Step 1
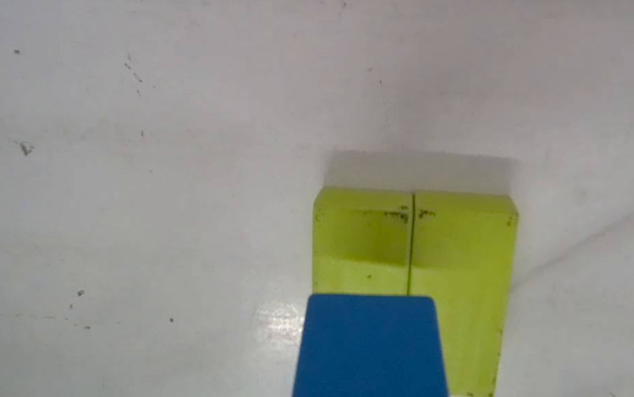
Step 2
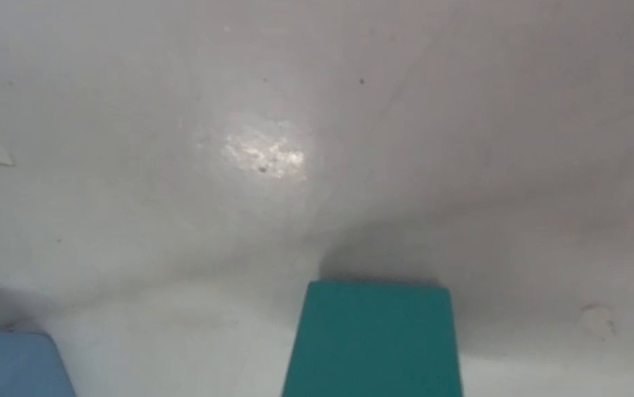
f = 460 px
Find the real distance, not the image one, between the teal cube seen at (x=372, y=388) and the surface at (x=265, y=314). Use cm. 4.2 centimetres.
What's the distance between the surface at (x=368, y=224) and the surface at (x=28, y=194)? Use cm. 7.7 centimetres.
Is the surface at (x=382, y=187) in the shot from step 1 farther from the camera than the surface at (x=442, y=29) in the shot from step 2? Yes.
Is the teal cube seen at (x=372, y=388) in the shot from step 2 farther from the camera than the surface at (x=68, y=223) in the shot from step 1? No.
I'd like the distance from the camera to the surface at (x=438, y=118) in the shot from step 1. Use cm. 13.5 centimetres.
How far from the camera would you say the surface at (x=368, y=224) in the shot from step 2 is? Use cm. 9.7 centimetres.
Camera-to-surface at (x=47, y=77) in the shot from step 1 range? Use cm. 15.7 centimetres.
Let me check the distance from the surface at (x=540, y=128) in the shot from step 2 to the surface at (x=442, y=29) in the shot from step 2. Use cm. 2.5 centimetres.
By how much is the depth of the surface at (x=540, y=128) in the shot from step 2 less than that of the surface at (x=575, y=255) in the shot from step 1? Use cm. 6.0 centimetres.
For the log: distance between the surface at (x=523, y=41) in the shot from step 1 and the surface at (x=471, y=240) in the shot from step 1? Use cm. 5.5 centimetres.
